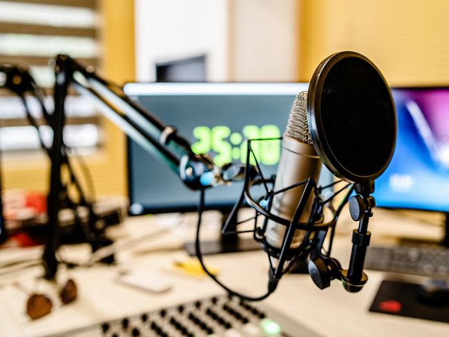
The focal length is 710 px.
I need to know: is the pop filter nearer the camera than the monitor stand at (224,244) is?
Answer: Yes
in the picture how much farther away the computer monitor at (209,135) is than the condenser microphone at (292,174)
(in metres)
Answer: 0.82
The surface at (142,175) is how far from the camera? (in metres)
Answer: 1.64
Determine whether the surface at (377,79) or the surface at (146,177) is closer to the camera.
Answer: surface at (377,79)
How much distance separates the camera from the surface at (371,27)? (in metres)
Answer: 2.29
